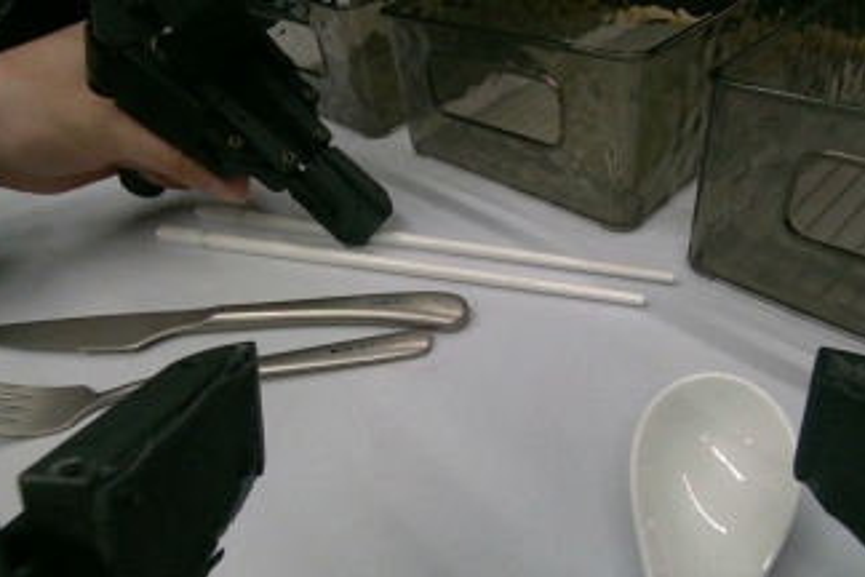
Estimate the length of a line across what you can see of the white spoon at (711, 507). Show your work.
Real size ≈ 3.8 cm
Edges: (634, 507), (794, 507)
Apparent size = 794 − 634 = 160 px
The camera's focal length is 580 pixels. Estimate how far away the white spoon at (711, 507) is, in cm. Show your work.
Distance = focal length × real size / apparent size = 580 × 3.8 / 160 = 13.8 cm
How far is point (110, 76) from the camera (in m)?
0.229
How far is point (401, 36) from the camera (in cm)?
28.4
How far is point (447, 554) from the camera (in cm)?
16.0
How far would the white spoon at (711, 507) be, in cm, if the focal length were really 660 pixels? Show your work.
Distance = focal length × real size / apparent size = 660 × 3.8 / 160 = 15.7 cm
